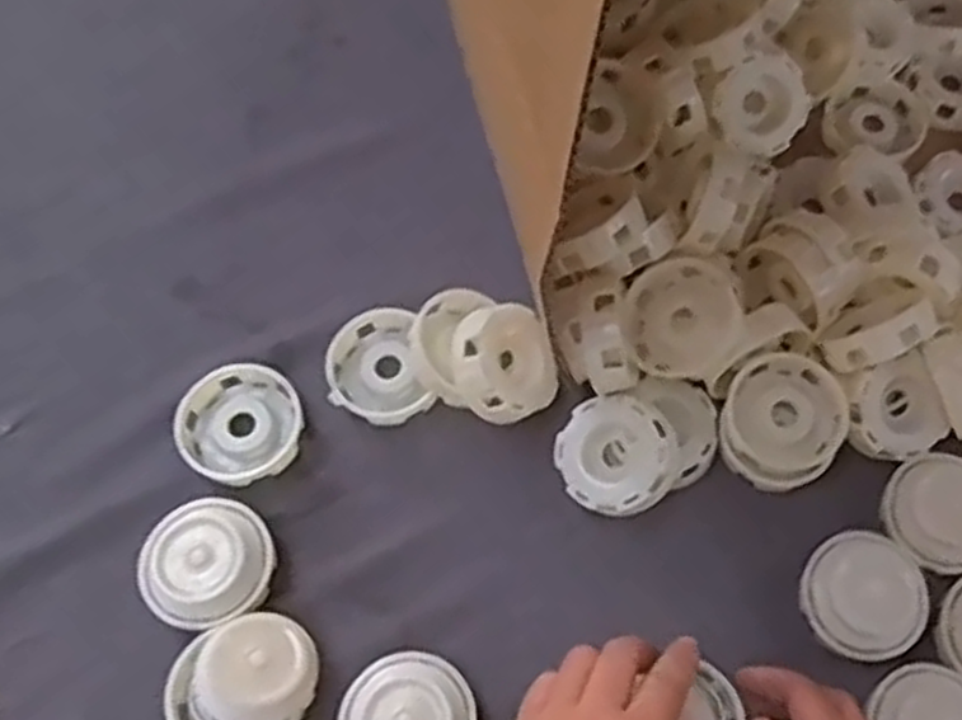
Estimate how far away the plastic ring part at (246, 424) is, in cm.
57.3
